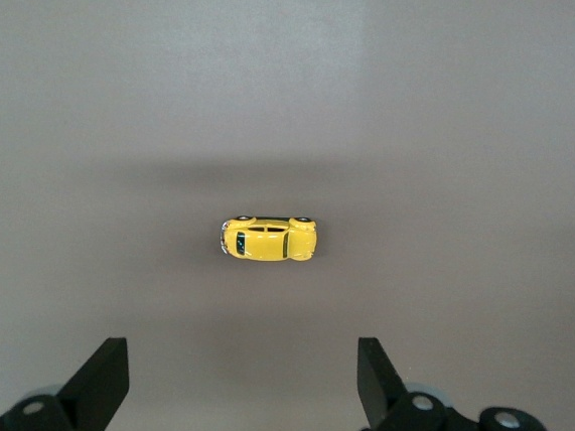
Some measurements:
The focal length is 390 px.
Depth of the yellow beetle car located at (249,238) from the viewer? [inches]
16.7 in.

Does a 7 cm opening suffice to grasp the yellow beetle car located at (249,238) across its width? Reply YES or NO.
YES.

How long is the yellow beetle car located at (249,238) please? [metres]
0.106 m.

